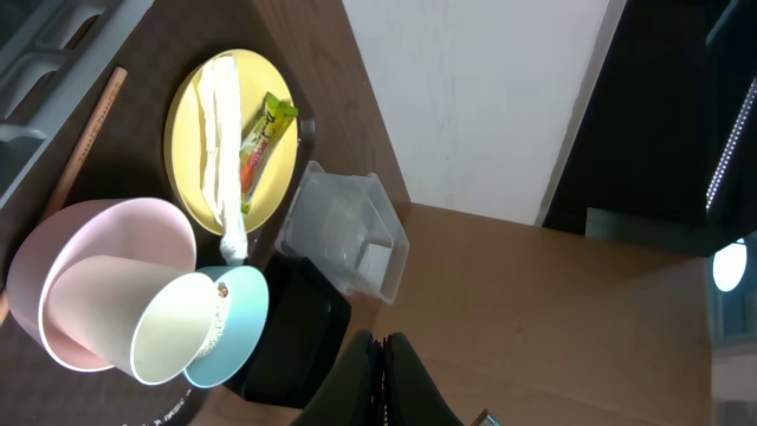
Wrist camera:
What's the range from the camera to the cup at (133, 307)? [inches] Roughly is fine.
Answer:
About 9 in.
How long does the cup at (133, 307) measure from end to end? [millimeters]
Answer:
close to 100 mm
